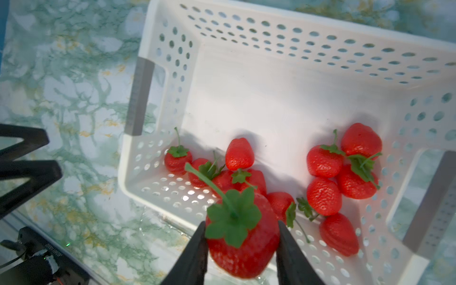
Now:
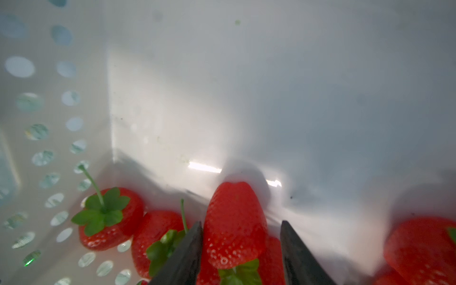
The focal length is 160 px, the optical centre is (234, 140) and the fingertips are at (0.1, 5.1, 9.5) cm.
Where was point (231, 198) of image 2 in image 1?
[239, 143]
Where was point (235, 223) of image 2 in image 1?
[241, 151]
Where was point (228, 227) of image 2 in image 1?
[238, 153]
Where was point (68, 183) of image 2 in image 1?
[166, 137]
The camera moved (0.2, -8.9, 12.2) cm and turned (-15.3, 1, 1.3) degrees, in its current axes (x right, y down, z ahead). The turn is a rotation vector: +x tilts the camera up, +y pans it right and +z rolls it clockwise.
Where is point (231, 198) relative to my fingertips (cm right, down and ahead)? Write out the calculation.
Match in image 1: (239, 143)
Lens distortion: small
Without the rotation = (239, 143) rotated by (15.3, -1, -1.3) degrees = (236, 99)
Shift in y = 99 − 198 = -99 px
Pixels from centre = 99 − 140 = -41 px
Depth = (focal length × move down − pixels from centre × move ahead) ÷ shift = (160 × (-8.9) − (-41) × 12.2) ÷ (-99) = (-1424 − (-500.2)) ÷ (-99) = -923.8 ÷ (-99) = 9.3 cm
Right of the camera ≈ -0.2 cm
Down from the camera ≈ 3.2 cm
Offset = (right, down, depth) − fingertips = (-0.2, 3.2, 9.3) − (0.1, 5.1, 9.5) = (-0.3, -1.9, -0.2) cm
Would the fingertips close on that exact spot? maybe
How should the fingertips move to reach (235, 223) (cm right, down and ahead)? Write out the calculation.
Match in image 1: (241, 151)
Lens distortion: small
Without the rotation = (241, 151) rotated by (15.3, -1, -1.3) degrees = (238, 108)
Shift in y = 108 − 223 = -115 px
Pixels from centre = 108 − 140 = -32 px
Depth = (focal length × move down − pixels from centre × move ahead) ÷ shift = (160 × (-8.9) − (-32) × 12.2) ÷ (-115) = (-1424 − (-390.4)) ÷ (-115) = -1033.6 ÷ (-115) = 9.0 cm
Right of the camera ≈ 0.0 cm
Down from the camera ≈ 4.4 cm
Offset = (right, down, depth) − fingertips = (0.0, 4.4, 9.0) − (0.1, 5.1, 9.5) = (-0.1, -0.7, -0.5) cm
Would the fingertips close on that exact spot? yes
